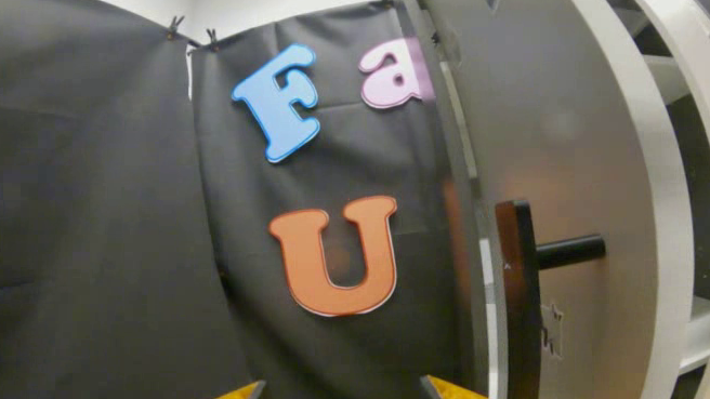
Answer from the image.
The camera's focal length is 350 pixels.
* **deeper object, the spot at <142, 37> vs the spot at <106, 55>:** the spot at <142, 37>
* **the spot at <109, 66> distance from viewpoint:** 0.639 meters
* **the spot at <107, 97>/the spot at <310, 128> closer to camera:** the spot at <107, 97>
* **range the spot at <142, 37> to the spot at <106, 55>:** 0.161 meters
* **the spot at <352, 10> distance from viewpoint:** 0.936 meters
* **camera range to the spot at <158, 62>:** 0.802 meters
* **3D dist the spot at <352, 10> to the spot at <107, 97>:** 0.753 meters
